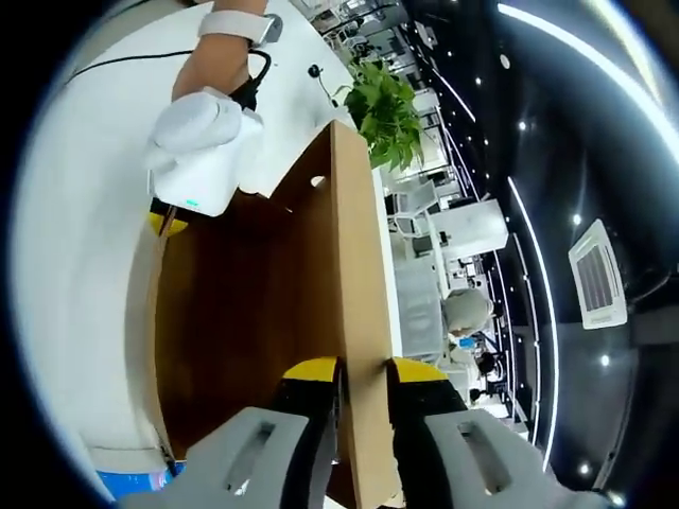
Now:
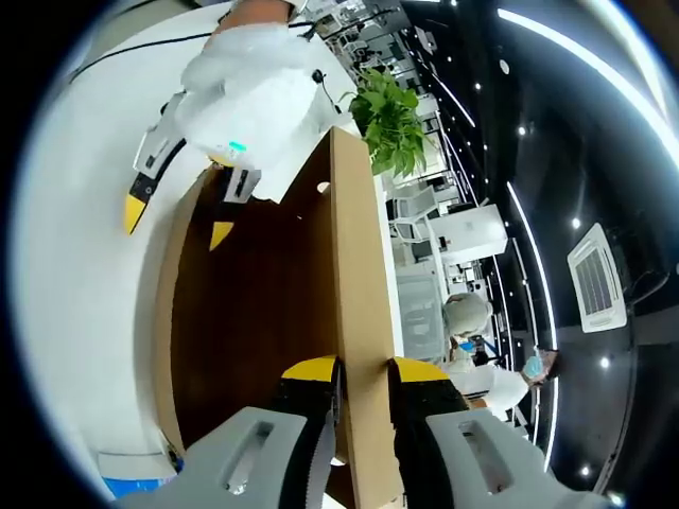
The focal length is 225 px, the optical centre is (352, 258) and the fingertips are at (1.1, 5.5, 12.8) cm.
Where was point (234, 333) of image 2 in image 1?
[225, 328]
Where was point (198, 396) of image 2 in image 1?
[190, 390]
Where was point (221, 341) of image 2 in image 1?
[212, 337]
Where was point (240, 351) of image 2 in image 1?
[231, 346]
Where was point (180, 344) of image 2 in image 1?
[168, 338]
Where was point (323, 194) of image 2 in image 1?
[316, 188]
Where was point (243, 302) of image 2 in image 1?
[234, 297]
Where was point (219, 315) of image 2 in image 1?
[209, 310]
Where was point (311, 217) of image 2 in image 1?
[304, 212]
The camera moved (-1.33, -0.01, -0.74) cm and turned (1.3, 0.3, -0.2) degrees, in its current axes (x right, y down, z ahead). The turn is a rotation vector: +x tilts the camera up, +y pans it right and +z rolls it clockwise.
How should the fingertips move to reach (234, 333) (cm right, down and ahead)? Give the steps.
Same point in image 1: (225, 328)
Lens distortion: too large to triangulate
Depth ≈ 25.9 cm
Right of the camera ≈ -15.8 cm
Down from the camera ≈ 10.1 cm
Offset = (right, down, depth) − fingertips = (-15.8, 10.1, 25.9) − (1.1, 5.5, 12.8) = (-16.9, 4.6, 13.1) cm
Would the fingertips close on that exact spot? no
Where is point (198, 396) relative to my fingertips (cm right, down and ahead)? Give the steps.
Same point in image 1: (190, 390)
Lens distortion: too large to triangulate
Depth ≈ 18.7 cm
Right of the camera ≈ -18.9 cm
Down from the camera ≈ 16.9 cm
Offset = (right, down, depth) − fingertips = (-18.9, 16.9, 18.7) − (1.1, 5.5, 12.8) = (-20.0, 11.4, 5.9) cm
Would the fingertips close on that exact spot? no
